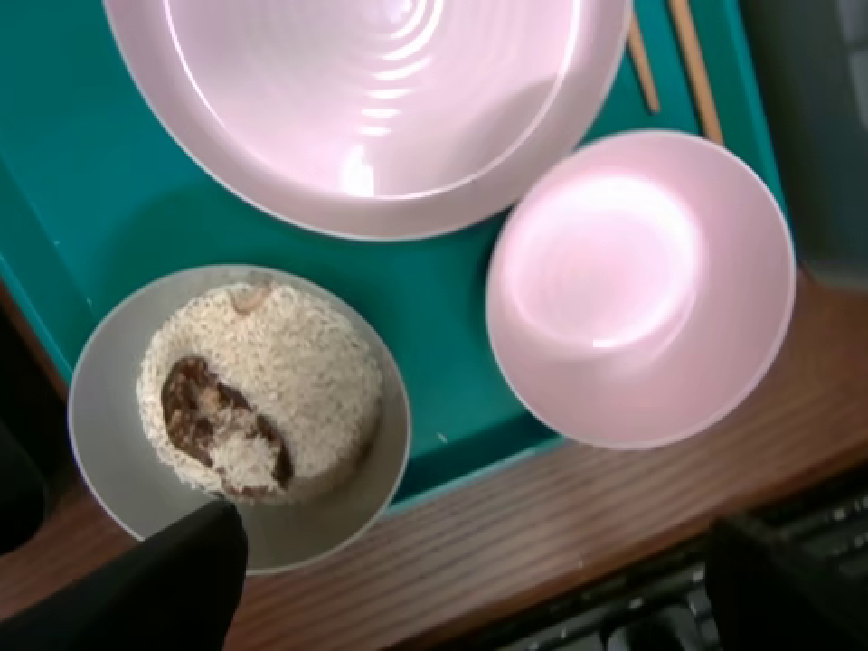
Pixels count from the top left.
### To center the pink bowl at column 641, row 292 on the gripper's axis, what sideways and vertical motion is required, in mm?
72mm right, 28mm down

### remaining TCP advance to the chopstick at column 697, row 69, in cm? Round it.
20cm

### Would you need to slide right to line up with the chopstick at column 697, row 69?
Yep

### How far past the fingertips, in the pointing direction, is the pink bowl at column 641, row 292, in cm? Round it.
17cm

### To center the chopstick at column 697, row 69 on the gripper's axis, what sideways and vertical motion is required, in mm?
91mm right, 62mm up

